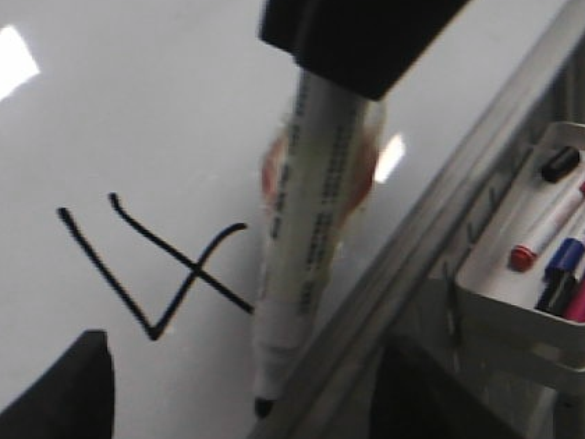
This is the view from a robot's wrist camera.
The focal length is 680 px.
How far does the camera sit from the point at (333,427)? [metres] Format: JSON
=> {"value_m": 0.231}
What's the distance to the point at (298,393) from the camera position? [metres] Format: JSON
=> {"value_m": 0.236}
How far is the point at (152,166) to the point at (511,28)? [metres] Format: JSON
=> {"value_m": 0.220}
